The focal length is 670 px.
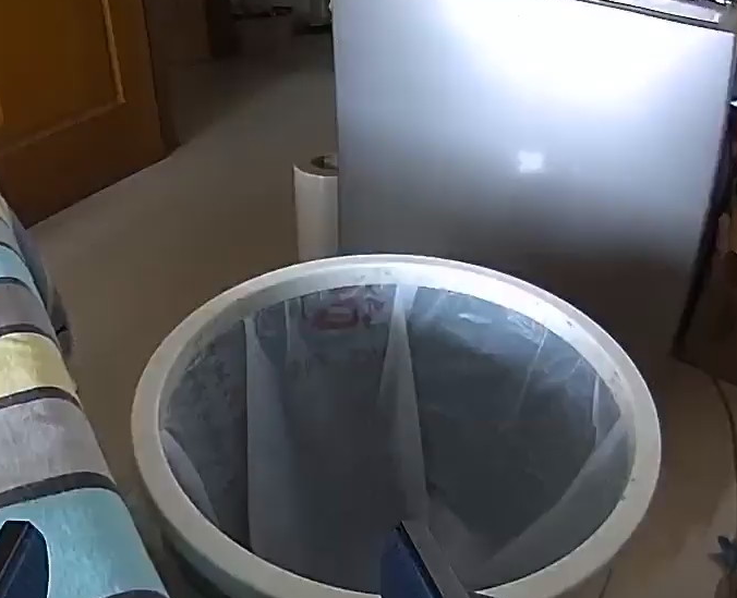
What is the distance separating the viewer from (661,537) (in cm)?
78.6

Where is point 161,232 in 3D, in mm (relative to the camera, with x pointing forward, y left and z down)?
(1437, 452, -152)

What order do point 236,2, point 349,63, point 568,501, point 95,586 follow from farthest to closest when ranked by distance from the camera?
point 236,2, point 349,63, point 568,501, point 95,586

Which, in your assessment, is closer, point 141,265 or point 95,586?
point 95,586

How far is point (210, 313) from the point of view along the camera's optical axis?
345mm

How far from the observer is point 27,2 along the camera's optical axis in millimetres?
1285

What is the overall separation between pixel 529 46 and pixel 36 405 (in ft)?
2.045

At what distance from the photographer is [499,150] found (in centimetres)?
74.9

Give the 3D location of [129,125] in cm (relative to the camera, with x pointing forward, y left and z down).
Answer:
(166.9, 61.5, -47.4)

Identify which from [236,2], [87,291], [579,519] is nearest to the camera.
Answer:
[579,519]

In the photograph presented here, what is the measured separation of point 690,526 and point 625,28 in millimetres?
616

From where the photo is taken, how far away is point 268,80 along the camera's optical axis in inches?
102.29

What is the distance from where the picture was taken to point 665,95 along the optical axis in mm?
622

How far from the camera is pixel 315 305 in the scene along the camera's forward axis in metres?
0.393

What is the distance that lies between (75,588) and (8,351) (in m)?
0.127

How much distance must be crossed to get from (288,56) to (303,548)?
2.918m

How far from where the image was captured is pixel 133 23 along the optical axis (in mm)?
1577

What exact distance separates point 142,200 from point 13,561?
1.602 meters

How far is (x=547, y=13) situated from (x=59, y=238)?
3.910ft

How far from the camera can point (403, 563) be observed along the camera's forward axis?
102 millimetres

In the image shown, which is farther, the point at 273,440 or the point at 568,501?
the point at 273,440

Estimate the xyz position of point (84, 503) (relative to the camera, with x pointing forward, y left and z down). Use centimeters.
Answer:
(18.4, 8.5, 6.2)
